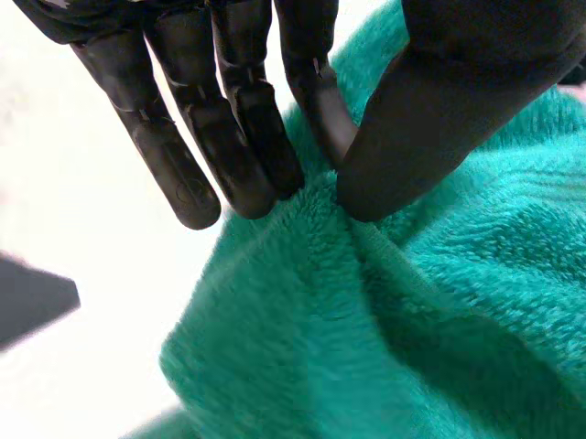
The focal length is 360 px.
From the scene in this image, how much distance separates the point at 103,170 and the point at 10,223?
0.142 meters

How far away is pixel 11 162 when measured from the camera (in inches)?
19.33

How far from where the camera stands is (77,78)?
0.509 meters

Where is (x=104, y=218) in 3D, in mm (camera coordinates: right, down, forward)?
(-297, -7, 561)

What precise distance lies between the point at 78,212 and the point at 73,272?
0.556ft

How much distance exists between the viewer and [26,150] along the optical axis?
49.6cm

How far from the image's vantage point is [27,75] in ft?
1.579

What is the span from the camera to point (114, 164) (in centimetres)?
55.3

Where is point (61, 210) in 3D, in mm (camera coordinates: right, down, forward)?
(-345, -18, 531)

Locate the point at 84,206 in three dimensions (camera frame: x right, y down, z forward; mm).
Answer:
(-319, -25, 544)

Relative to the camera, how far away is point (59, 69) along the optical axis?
0.497m

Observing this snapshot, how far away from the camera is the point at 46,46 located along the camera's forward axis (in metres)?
0.485

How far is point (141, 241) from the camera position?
1.548ft

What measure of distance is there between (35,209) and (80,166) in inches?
3.42

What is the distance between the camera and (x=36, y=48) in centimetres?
48.1

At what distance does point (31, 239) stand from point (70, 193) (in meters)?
0.085
